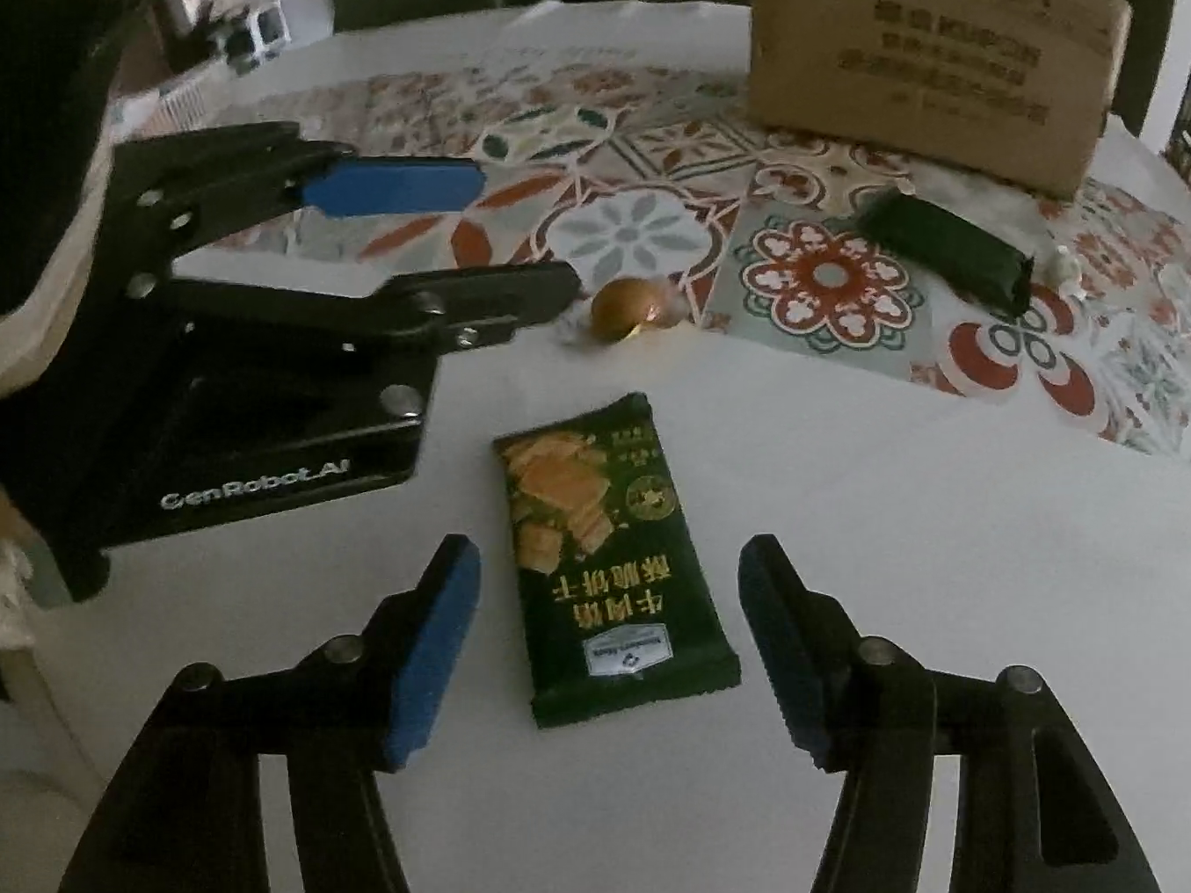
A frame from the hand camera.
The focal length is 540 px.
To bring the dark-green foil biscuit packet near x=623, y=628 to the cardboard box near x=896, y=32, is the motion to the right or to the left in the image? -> right
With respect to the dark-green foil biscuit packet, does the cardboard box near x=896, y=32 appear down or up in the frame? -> up
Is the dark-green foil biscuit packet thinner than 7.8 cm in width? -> yes
